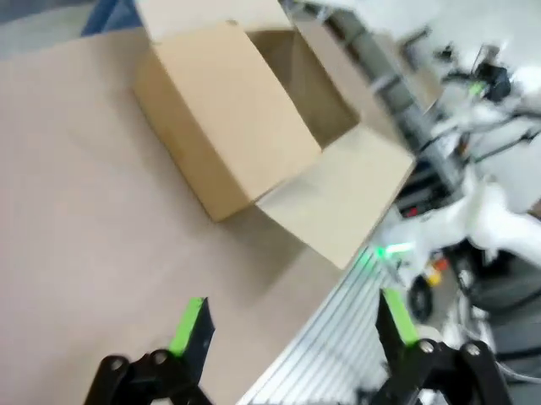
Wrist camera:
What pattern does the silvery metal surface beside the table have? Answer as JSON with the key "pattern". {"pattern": "parallel lines"}
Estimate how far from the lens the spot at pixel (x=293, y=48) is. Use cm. 55.0
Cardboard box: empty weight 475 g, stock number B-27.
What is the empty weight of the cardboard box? 475 g
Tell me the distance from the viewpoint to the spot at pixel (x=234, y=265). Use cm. 43.3
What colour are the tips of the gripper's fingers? They are bright green.
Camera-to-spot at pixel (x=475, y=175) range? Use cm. 187.6
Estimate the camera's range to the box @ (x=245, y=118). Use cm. 36.7
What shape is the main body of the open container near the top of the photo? It is a rectangular box shape.
